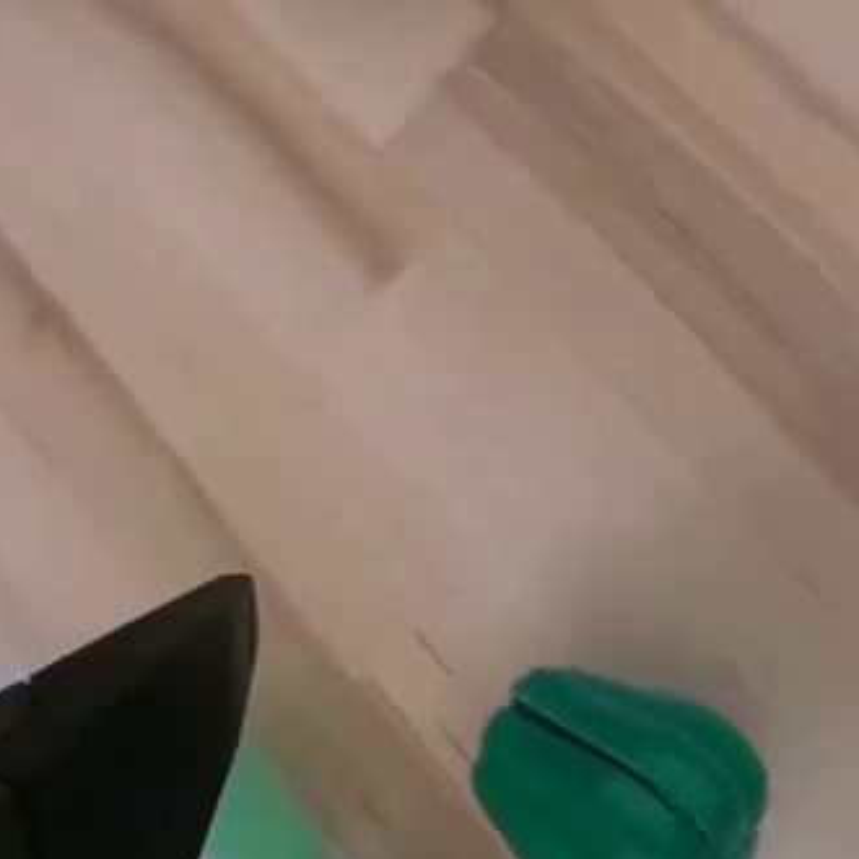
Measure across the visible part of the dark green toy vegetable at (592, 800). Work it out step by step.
Actual span: about 5.2 cm
Edges: (478, 800), (764, 800)
Span in the image = 764 - 478 = 286 px
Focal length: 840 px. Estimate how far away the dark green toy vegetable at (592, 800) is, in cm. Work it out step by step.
Distance from the camera = focal length * actual span / span in the image = 840 * 5.2 / 286 = 15.3 cm
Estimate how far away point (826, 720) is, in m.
0.17
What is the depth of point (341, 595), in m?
0.20
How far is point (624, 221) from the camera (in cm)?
18.5
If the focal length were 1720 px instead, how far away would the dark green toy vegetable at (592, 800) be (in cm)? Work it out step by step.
Distance from the camera = focal length * actual span / span in the image = 1720 * 5.2 / 286 = 31.3 cm
